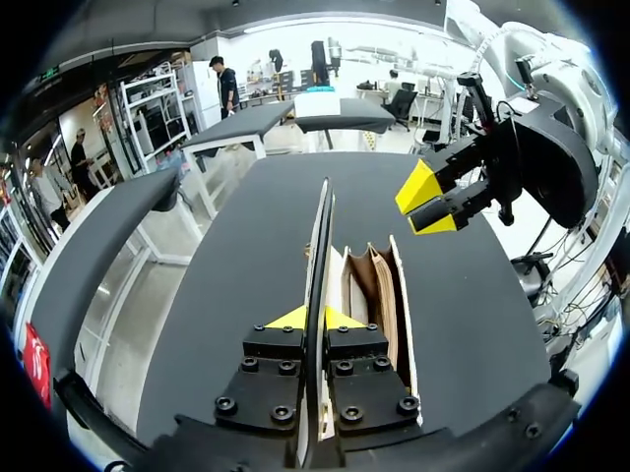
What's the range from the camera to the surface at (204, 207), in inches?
From the lens, the surface at (204, 207) is about 81.3 in away.
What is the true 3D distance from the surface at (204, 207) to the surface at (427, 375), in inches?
The real-world distance between the surface at (204, 207) and the surface at (427, 375) is approximately 93.0 in.
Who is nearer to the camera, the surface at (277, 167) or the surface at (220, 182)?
Weighing the surface at (277, 167) against the surface at (220, 182) for camera distance, the nearer is the surface at (277, 167).
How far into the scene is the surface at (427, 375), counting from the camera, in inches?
Relative to the camera, the surface at (427, 375) sits at a depth of 8.0 in.
